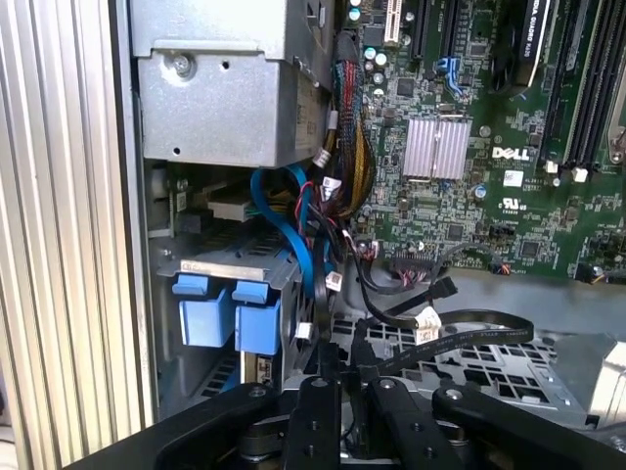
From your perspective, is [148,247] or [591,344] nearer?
[148,247]

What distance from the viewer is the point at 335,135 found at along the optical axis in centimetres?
29.7

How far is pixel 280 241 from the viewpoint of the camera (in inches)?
9.98

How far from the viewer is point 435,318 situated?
0.748 feet

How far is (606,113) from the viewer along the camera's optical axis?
10.20 inches

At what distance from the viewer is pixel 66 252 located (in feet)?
1.279

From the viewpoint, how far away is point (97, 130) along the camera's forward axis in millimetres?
352

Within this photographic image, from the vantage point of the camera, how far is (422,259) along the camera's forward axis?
0.311 m

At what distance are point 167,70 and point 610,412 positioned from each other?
1.030 ft

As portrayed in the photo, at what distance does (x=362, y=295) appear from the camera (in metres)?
0.334

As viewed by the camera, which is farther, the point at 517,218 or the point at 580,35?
the point at 517,218

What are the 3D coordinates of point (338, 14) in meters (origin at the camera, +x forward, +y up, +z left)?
(0.265, 0.155, -0.017)

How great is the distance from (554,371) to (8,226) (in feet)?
1.697

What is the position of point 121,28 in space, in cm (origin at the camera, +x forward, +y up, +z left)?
(15.7, 8.6, 7.9)

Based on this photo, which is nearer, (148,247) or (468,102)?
(148,247)

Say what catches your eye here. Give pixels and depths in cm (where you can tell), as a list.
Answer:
- flat black disk wire (460,336)
- perforated grey cage (489,370): 28.2 cm

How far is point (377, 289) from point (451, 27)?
0.655 ft

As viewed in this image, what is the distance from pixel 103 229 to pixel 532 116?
384mm
